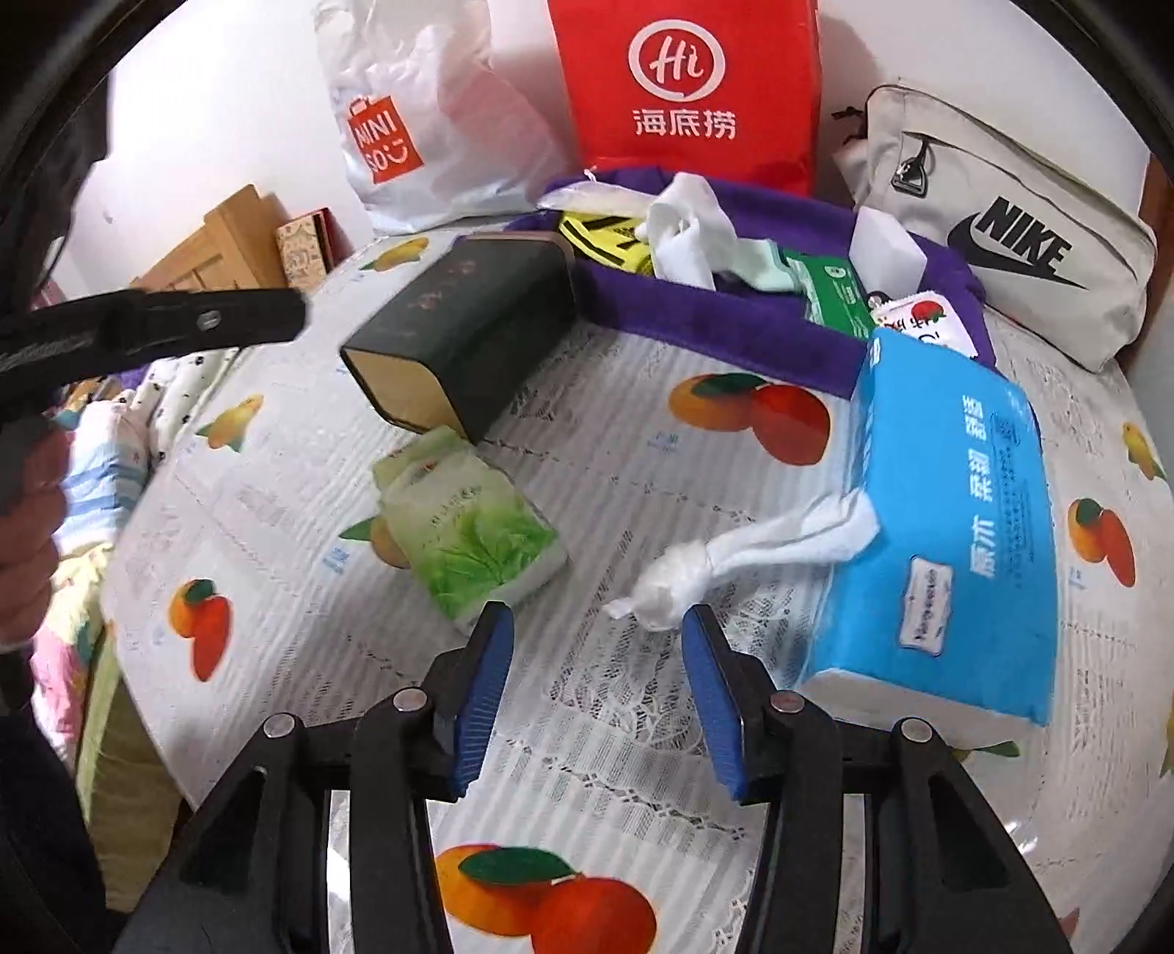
1. With y pointing up, when moving the mouse from the blue tissue pack to the white foam block near (886, 256), is the vertical offset positive or negative?
positive
2. In a mirrored copy of this image, which would be further right, the blue tissue pack or the green tissue packet near (475, 541)?
the green tissue packet
3. If you stood in front of the camera, facing it, which way, right or left, would you turn your head to look straight at the blue tissue pack?
left
4. If x-coordinates increased from the right edge toward the left edge, would the green tissue packet near (475, 541) have a higher x-coordinate than the white tissue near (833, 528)?
yes
5. If a grayscale depth render shows close things white and distant things black, which would be whiter, the green tissue packet near (475, 541) or the white tissue?
the white tissue
